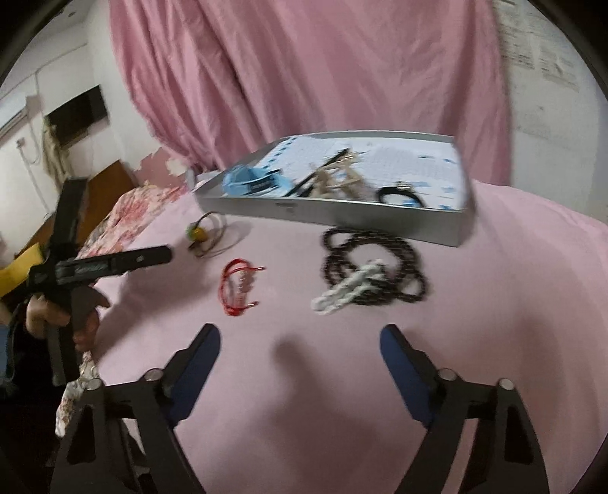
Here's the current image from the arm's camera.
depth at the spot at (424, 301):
0.140 m
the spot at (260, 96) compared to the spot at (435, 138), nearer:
the spot at (435, 138)
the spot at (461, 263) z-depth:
0.151 m
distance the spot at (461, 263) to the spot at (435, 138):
0.262 m
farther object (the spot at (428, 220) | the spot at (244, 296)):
the spot at (244, 296)
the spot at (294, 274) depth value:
0.191 m
